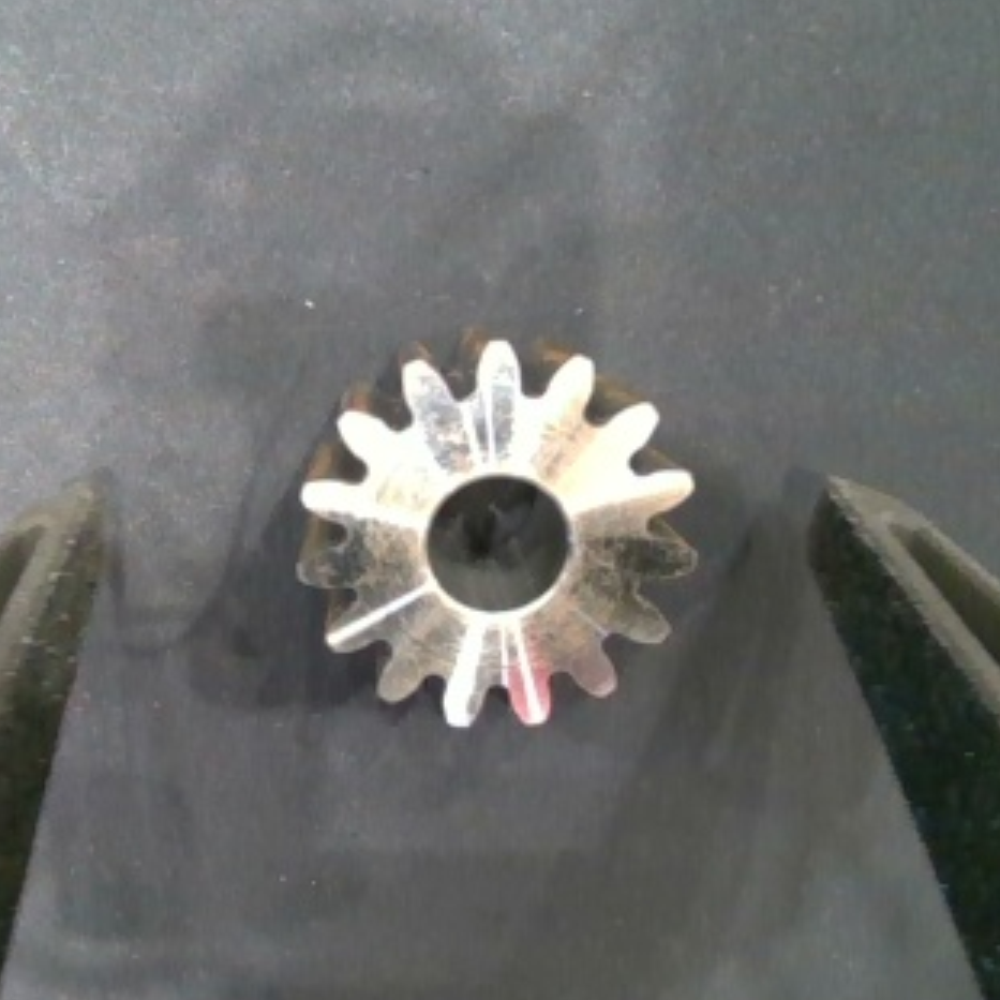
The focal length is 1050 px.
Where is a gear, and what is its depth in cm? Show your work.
Location: (487, 545)
Endpoints: (310, 532), (673, 532)
Span in pixels = 673 - 310 = 363 px
Physical span: about 3.9 cm
Depth = focal length * physical span / span in pixels = 1050 * 3.9 / 363 = 11.3 cm
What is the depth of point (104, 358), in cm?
12.9
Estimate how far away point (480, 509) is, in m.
0.119
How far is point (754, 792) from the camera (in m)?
0.146
